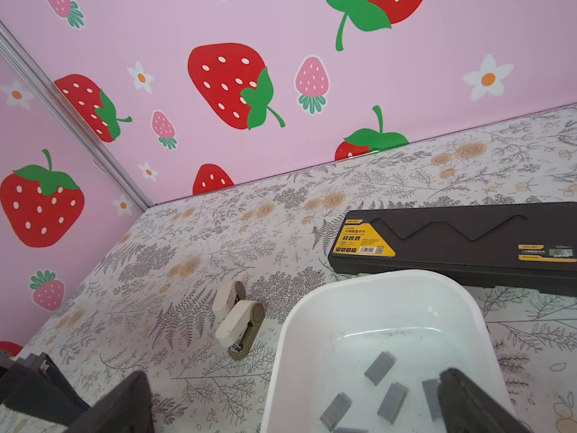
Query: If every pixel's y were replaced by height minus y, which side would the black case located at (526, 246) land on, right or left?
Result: right
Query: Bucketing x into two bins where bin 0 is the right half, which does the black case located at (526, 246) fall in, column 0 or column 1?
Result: column 0
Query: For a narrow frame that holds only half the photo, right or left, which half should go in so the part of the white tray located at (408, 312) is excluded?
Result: left
